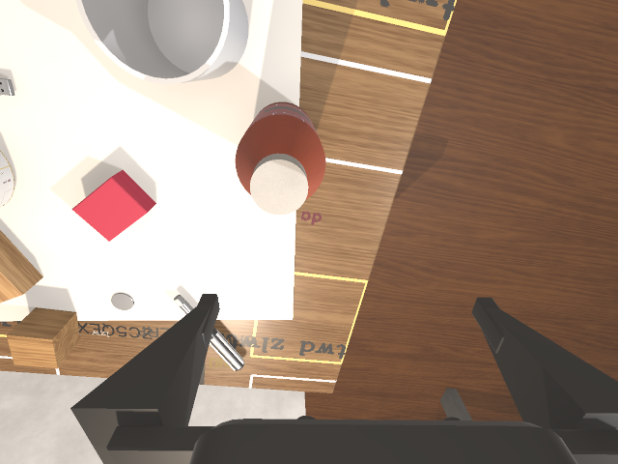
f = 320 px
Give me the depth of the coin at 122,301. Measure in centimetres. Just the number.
36.8
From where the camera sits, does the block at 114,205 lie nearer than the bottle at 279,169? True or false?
false
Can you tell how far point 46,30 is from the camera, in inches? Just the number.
9.9
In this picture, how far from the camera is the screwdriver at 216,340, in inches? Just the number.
15.2
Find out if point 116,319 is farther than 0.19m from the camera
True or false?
true
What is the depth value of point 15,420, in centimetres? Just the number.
58.6
